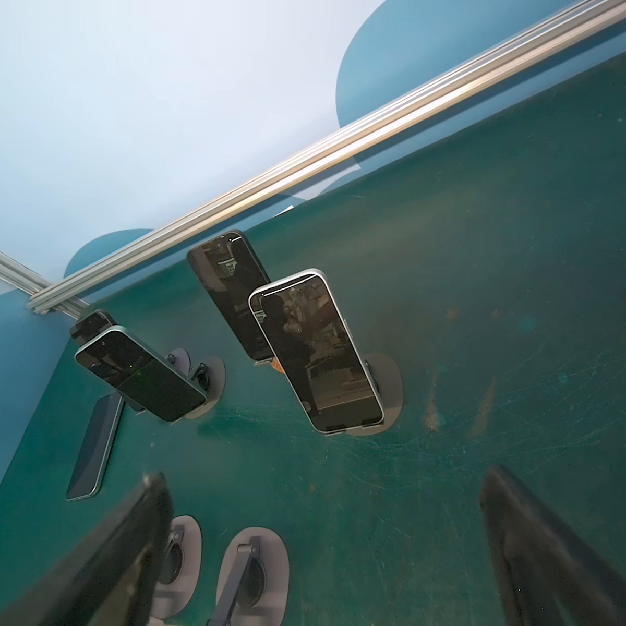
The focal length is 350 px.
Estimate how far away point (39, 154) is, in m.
0.588
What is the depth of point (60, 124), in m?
0.551
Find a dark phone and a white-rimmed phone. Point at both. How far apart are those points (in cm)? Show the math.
Dark phone: at (227, 268), depth ≈ 36.1 cm
White-rimmed phone: at (112, 355), depth ≈ 39.2 cm
Offset in the image plane ≈ 16.3 cm
Depth offset = 39.2 − 36.1 = 3.1 cm
Total distance = √(offset in the image plane² + depth offset²) = √(16.3² + 3.1²) = 16.6 cm
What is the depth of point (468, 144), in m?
0.498
